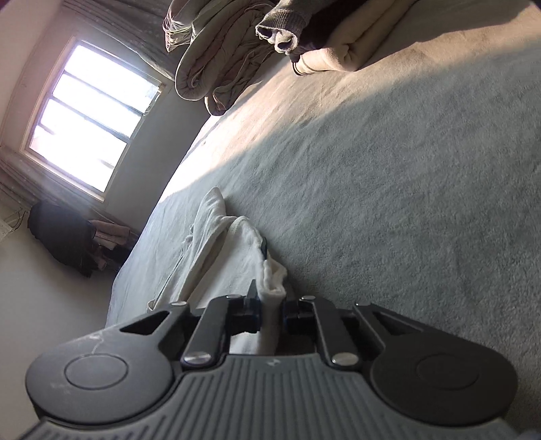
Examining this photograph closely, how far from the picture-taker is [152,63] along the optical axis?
174.3 centimetres

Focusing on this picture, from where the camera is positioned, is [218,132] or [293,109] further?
[218,132]

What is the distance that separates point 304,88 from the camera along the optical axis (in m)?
0.325

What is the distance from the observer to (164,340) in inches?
2.44

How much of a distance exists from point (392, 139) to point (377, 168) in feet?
0.080

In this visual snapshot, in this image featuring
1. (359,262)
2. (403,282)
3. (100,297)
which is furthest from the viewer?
(100,297)

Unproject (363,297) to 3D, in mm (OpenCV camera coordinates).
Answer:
(45, 37, 112)

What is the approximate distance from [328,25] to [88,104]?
2830 millimetres

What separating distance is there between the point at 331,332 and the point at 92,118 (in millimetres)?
2937

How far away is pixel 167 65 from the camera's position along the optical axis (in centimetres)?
179.2

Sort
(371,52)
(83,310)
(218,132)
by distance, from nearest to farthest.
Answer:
(371,52)
(218,132)
(83,310)

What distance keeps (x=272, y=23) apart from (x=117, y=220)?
274.7 centimetres

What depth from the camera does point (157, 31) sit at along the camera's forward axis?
1.679 metres

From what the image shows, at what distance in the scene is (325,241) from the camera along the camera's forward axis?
15.4 centimetres

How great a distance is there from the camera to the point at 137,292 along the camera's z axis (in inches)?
27.01

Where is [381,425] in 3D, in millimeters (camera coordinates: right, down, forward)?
(21, 39, 32)

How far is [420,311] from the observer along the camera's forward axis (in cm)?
8.5

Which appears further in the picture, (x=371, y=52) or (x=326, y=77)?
(x=326, y=77)

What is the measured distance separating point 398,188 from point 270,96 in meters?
0.391

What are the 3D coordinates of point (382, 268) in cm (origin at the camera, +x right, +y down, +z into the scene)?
(5.4, 2.3, 11.2)

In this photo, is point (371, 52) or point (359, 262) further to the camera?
point (371, 52)

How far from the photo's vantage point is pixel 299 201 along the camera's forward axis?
0.203 meters

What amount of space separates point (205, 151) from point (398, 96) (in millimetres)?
701
